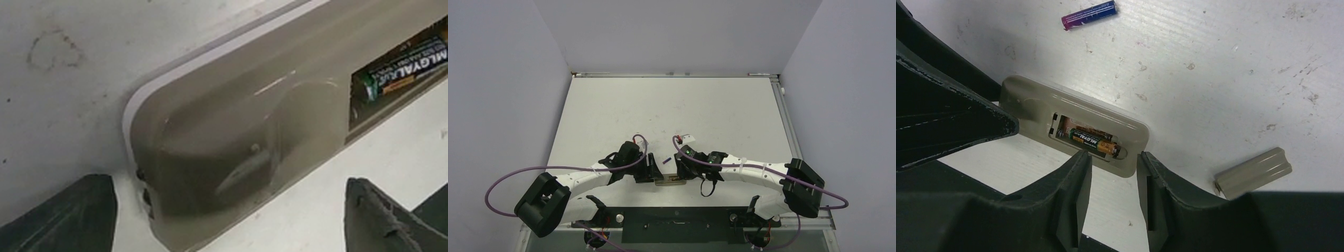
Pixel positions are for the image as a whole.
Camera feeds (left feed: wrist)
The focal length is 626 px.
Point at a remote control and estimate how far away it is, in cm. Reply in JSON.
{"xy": [275, 102], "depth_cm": 15.2}
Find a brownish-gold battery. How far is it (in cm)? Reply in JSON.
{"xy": [421, 60], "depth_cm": 18.1}
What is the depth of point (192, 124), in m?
0.140
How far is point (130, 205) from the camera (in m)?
0.162
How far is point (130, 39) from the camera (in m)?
0.138
